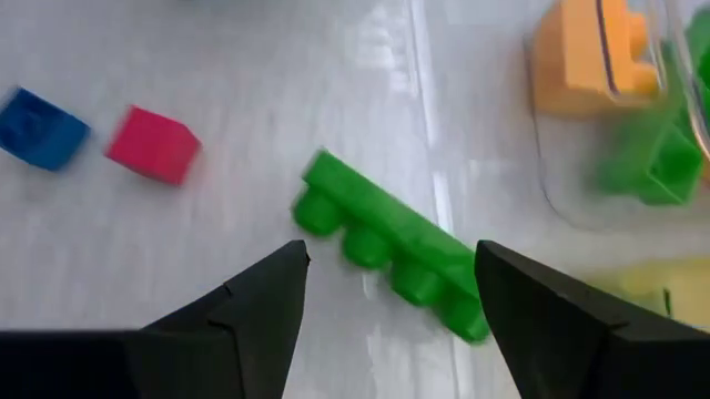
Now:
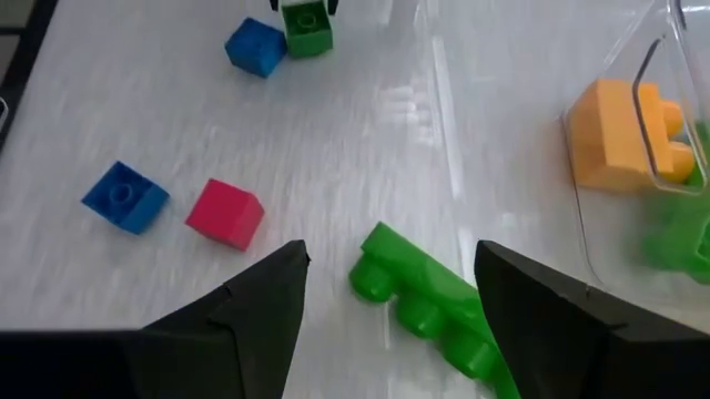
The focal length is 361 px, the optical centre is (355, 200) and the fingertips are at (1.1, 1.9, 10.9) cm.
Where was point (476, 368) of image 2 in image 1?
[423, 297]
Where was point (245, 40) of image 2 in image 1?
out of view
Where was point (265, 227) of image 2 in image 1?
[202, 161]
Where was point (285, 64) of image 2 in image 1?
out of view
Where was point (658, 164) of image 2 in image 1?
[617, 80]
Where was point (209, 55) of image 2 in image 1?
out of view
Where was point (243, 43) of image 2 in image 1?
out of view
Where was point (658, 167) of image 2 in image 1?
[616, 84]
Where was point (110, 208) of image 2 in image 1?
[14, 142]
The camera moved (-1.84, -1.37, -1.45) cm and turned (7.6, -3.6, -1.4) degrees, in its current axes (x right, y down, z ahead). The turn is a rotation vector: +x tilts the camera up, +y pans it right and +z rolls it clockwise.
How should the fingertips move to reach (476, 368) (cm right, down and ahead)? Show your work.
In image 1: (423, 297)
Lens distortion: small
Without the rotation = (423, 297) rotated by (-7.6, 3.6, 1.4) degrees = (447, 354)
Disparity in x = 447 - 476 = -29 px
Pixels from centre = 447 - 355 = 92 px
Depth = (focal length * move right - pixels from centre * move ahead) / disparity = (361 * (-1.84) - 92 * (-1.45)) / (-29) = (-664.24 - (-133.4)) / (-29) = -530.84 / (-29) = 18.3 cm
Right of the camera = (x - centre x) * depth / focal length = (476 - 355) * 18.3 / 361 = 6.1 cm
Down from the camera = (y - centre y) * depth / focal length = (368 - 200) * 18.3 / 361 = 8.5 cm
Offset = (right, down, depth) - fingertips = (6.1, 8.5, 18.3) - (1.1, 1.9, 10.9) = (5.0, 6.6, 7.4) cm
Between the fingers? no
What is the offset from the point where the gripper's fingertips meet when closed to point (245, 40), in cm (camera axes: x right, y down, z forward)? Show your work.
In image 1: out of view, so can't triangulate
Depth by eye: about 25.6 cm
Right of the camera = (x - centre x) * depth / focal length = (245 - 355) * 25.6 / 361 = -7.8 cm
Down from the camera = (y - centre y) * depth / focal length = (40 - 200) * 25.6 / 361 = -11.3 cm
Offset = (right, down, depth) - fingertips = (-7.8, -11.3, 25.6) - (1.1, 1.9, 10.9) = (-8.9, -13.2, 14.7) cm
Between the fingers? no
